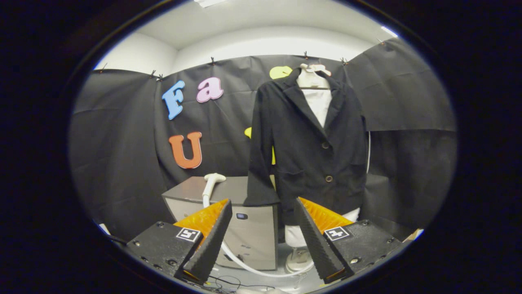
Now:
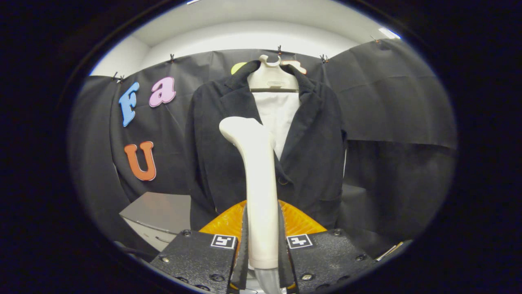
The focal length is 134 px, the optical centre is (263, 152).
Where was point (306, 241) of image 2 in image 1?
on the gripper
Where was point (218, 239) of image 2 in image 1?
on the gripper
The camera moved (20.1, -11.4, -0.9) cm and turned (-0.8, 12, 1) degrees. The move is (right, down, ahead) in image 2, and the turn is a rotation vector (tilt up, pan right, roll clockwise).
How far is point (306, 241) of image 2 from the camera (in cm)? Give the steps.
In image 1: it moves with the camera, so can't triangulate
Estimated depth ≈ 6.0 cm
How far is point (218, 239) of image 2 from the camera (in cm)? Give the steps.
In image 1: it moves with the camera, so can't triangulate
Estimated depth ≈ 6.2 cm
